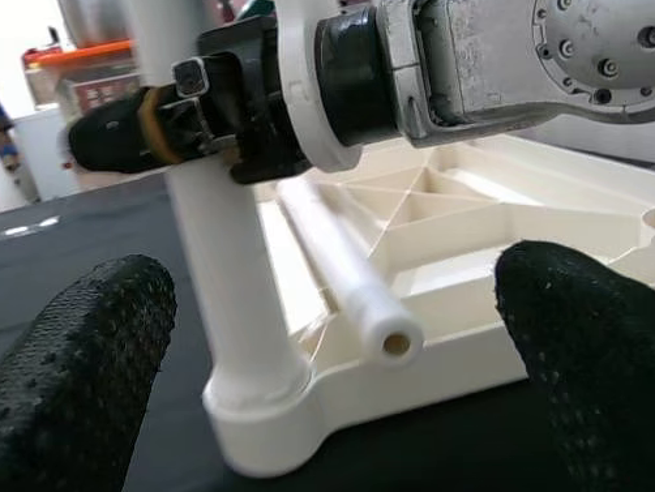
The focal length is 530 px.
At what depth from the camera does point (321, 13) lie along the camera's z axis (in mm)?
185

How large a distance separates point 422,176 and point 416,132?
40.0cm

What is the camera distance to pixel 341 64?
0.176 metres

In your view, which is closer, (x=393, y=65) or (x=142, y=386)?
(x=142, y=386)

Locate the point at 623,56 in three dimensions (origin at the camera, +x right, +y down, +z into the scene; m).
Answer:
(0.076, -0.049, 0.138)

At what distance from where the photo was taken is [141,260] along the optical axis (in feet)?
0.307

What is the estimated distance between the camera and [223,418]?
0.835 feet

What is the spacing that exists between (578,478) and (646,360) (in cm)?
2.4

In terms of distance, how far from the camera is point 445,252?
0.434 metres

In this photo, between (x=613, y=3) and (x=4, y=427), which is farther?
(x=613, y=3)

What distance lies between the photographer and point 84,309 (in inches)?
2.87

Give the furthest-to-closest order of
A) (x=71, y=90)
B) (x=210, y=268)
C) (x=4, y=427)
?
(x=71, y=90) > (x=210, y=268) > (x=4, y=427)

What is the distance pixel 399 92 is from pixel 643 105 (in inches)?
2.73

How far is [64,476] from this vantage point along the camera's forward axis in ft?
0.200

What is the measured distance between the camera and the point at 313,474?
10.33 inches

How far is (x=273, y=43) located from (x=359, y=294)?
125 millimetres

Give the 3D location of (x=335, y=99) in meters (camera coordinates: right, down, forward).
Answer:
(0.003, -0.050, 0.179)

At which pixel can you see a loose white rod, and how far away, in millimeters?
(342, 272), 282 millimeters
